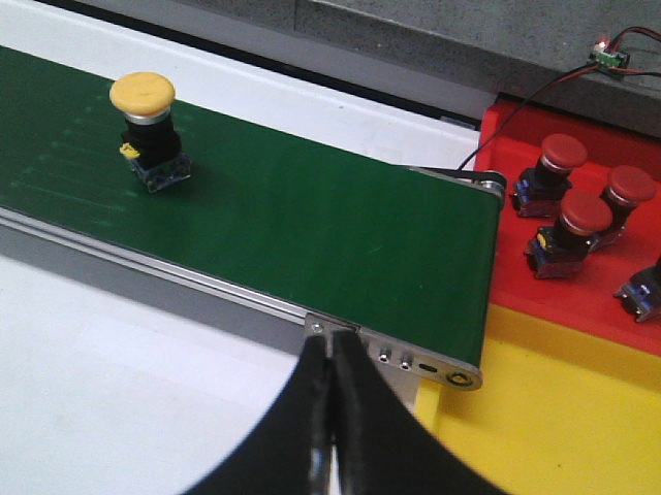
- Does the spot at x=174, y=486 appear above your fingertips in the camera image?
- No.
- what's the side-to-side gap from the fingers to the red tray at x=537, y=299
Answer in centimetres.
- 16.9 centimetres to the right or so.
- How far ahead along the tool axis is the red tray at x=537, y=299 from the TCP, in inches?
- About 11.1 inches, forward only.
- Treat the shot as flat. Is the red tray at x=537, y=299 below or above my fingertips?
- In the shot, the red tray at x=537, y=299 is above the fingertips.
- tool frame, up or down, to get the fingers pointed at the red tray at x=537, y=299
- It's down.
